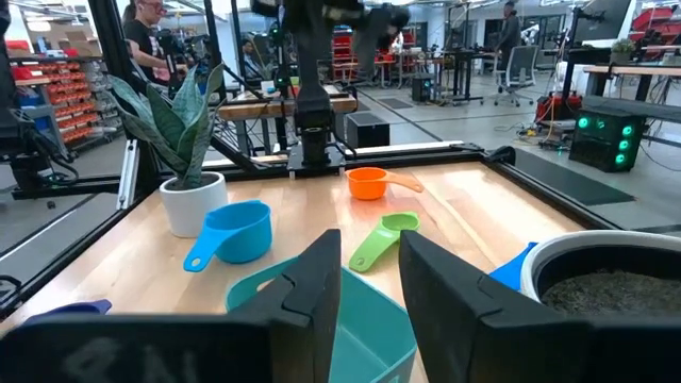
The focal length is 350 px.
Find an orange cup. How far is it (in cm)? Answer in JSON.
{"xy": [369, 180], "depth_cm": 63.7}
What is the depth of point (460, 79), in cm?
553.0
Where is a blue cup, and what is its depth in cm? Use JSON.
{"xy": [235, 238], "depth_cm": 42.4}
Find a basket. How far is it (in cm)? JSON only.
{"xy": [375, 342], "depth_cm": 29.0}
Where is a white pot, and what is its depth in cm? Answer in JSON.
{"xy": [187, 203], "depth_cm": 49.6}
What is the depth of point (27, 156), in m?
0.692
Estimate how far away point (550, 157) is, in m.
3.635
